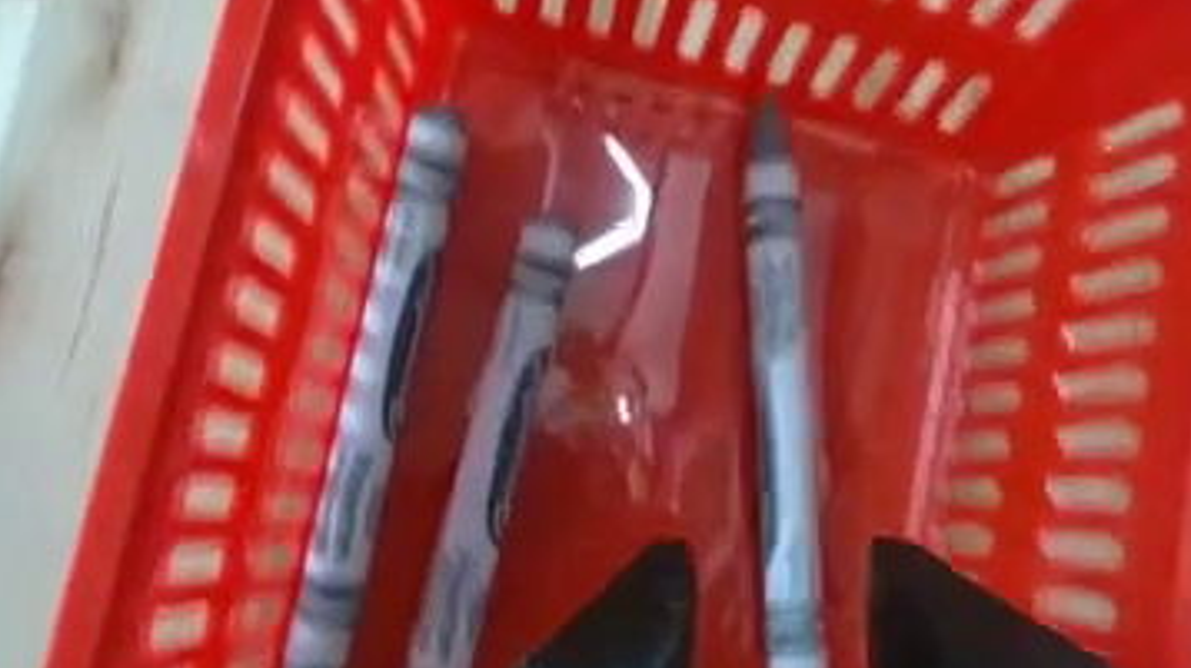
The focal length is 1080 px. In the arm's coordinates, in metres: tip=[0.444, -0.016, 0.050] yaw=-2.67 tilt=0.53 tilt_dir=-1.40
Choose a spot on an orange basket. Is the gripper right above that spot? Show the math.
Orange basket: pixel (999, 14)
Going straight down, the gripper lands at: (696, 590)
Gap right in the picture ≈ 0.035 m
Gap up in the picture ≈ 0.076 m
Picture right, in the arm's axes = (cos(yaw), sin(yaw)) = (cos(-2.67), sin(-2.67)) = (-0.891, -0.454)
Picture up, in the arm's axes = (-sin(yaw), cos(yaw)) = (0.454, -0.891)
Move = gap right * picture right + gap up * picture up = 0.035 * (-0.891, -0.454) + 0.076 * (0.454, -0.891) = (0.003, -0.084) m
Target = tip + move = (0.444, -0.016) + (0.003, -0.084) = (0.447, -0.100) m
Length of the move = sqrt(0.003^2 + (-0.084)^2) = 0.084 m
Lined up (within 0.02 m)? 0.084 >= 0.02, so no
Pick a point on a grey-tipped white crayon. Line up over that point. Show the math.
Grey-tipped white crayon: pixel (400, 284)
Going straight down, the gripper lands at: (696, 590)
Gap right in the picture ≈ -0.044 m
Gap up in the picture ≈ 0.043 m
Picture right, in the arm's axes = (cos(yaw), sin(yaw)) = (cos(-2.67), sin(-2.67)) = (-0.891, -0.454)
Picture up, in the arm's axes = (-sin(yaw), cos(yaw)) = (0.454, -0.891)
Move = gap right * picture right + gap up * picture up = -0.044 * (-0.891, -0.454) + 0.043 * (0.454, -0.891) = (0.059, -0.018) m
Target = tip + move = (0.444, -0.016) + (0.059, -0.018) = (0.503, -0.034) m
Length of the move = sqrt(0.059^2 + (-0.018)^2) = 0.062 m
Lined up to begin with (within 0.02 m)? 0.062 >= 0.02, so no
